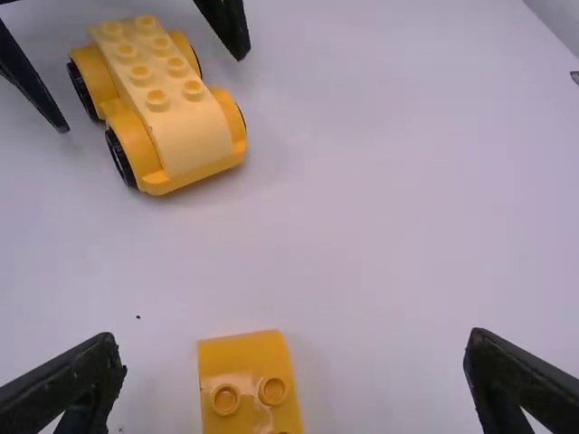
### Cutting away the image from the bottom up, is the yellow assembly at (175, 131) gone before the studded yellow block at (246, 379)?
No

### Of two statements, 'the yellow assembly is left of the centre' and 'the yellow assembly is right of the centre', which is true, the first or the second?
The first

### If the robot turned its wrist camera as little as possible so that the yellow assembly ended up dead centre, would it turn right or left?
Left

### If paint floods the photo upward from the bottom, does the studded yellow block at (246, 379) stay clear of it longer than the yellow assembly?
No

